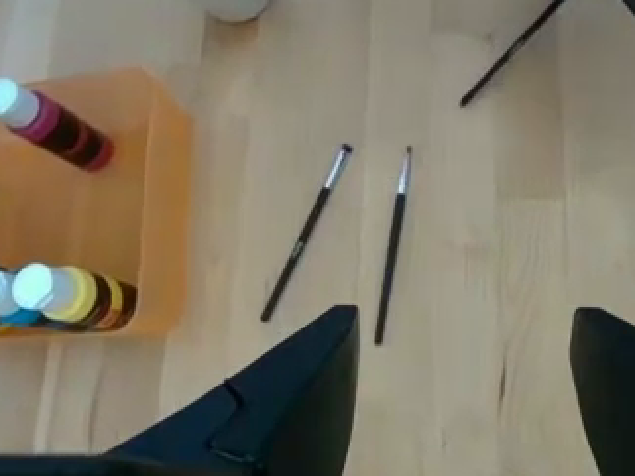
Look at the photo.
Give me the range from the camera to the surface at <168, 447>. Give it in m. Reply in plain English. Roughly 0.063 m.
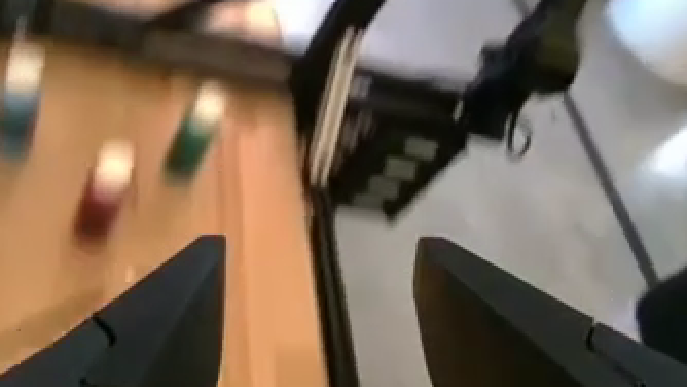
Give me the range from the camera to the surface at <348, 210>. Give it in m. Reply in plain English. Roughly 0.945 m.
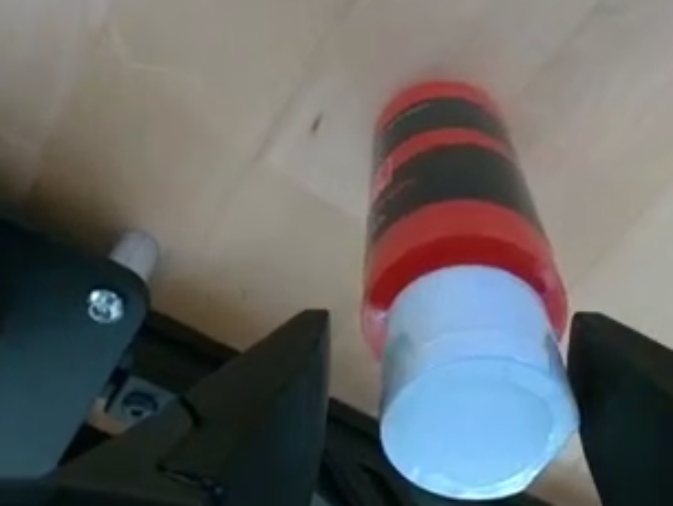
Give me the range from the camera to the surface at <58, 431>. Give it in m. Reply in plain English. Roughly 0.203 m.
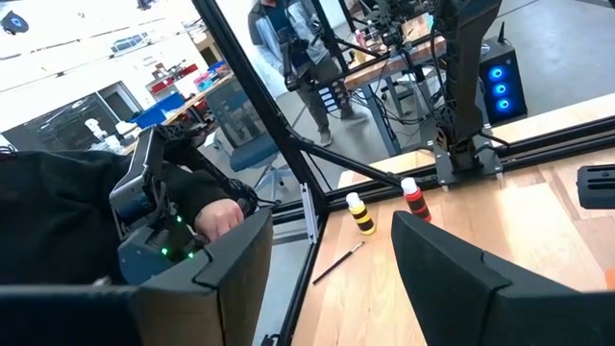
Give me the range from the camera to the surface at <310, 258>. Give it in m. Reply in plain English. Roughly 0.717 m.
